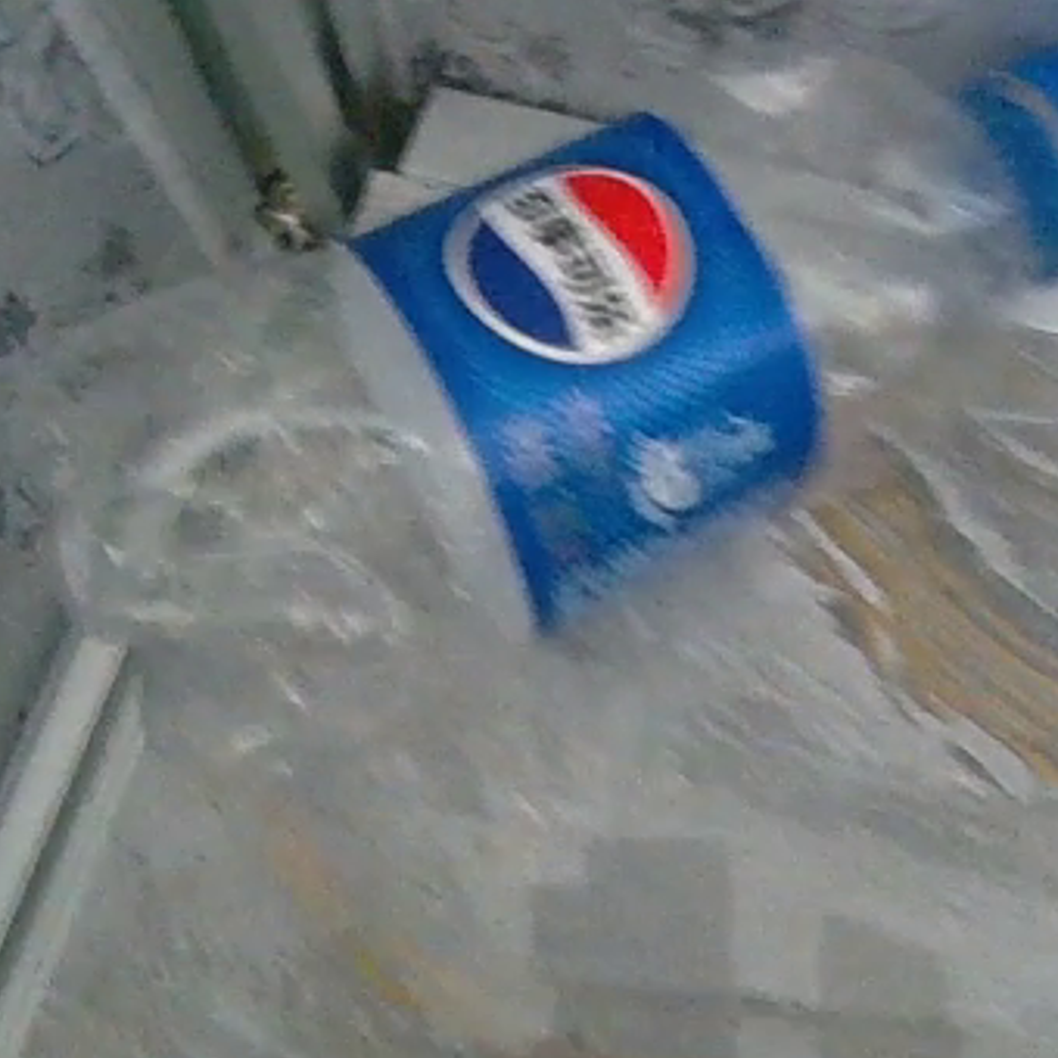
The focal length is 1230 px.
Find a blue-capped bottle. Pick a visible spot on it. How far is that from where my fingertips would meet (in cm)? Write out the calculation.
Where the fingertips would meet: pixel (524, 999), depth ≈ 9.3 cm
Blue-capped bottle: pixel (599, 359), depth ≈ 13.5 cm
Forward = object depth - fingertip depth = 13.5 - 9.3 = 4.2 cm
Right of the fingertips ≈ 0.9 cm
Down from the fingertips ≈ -5.5 cm
Straight-line distance = √(forward² + right² + down²) = √(4.2² + 0.9² + (-5.5)²) = 7.0 cm
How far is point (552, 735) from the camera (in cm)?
18.1
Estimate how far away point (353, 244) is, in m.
0.146
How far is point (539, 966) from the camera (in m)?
0.171
